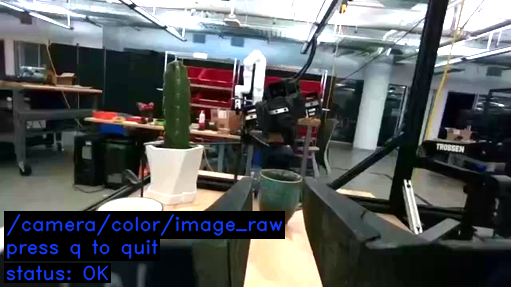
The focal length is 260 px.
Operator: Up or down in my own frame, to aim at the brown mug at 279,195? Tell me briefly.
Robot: Move down in the image.
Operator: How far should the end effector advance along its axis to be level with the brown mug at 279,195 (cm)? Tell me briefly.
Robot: Roughly 33.1 centimeters ahead of the tips.
